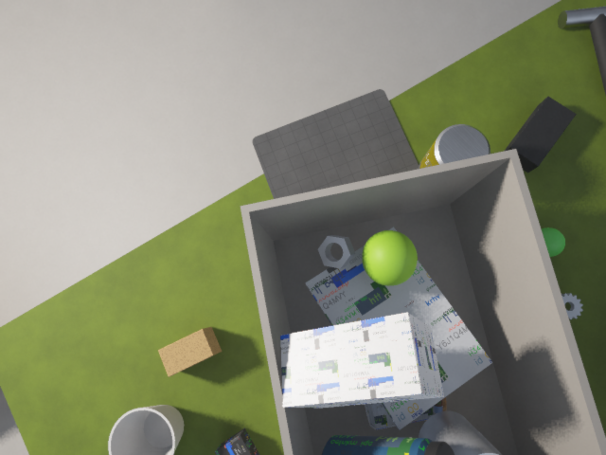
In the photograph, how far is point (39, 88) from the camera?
1778 millimetres

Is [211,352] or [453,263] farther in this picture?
[453,263]

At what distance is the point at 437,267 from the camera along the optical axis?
0.640 metres

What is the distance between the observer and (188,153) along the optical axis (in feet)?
5.559

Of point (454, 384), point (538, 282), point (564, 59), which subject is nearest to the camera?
point (538, 282)

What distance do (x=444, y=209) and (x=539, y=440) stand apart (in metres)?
0.329

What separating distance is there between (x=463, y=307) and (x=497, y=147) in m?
0.262

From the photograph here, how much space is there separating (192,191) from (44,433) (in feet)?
3.719

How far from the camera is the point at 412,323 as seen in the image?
1.251ft

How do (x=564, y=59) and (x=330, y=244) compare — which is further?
(x=564, y=59)

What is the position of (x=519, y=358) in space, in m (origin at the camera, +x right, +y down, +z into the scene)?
(0.270, 0.164, 0.522)

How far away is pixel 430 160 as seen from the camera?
0.587 meters

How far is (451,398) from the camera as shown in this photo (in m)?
0.607

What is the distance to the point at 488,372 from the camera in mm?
610

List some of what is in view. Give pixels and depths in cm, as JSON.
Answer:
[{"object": "cup", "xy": [147, 431], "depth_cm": 61.8}, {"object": "box", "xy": [189, 351], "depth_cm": 59.2}]

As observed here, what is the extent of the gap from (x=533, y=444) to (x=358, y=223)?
372 millimetres

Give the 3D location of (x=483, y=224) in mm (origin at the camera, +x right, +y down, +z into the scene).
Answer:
(236, -4, 546)

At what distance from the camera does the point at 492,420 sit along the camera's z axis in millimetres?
599
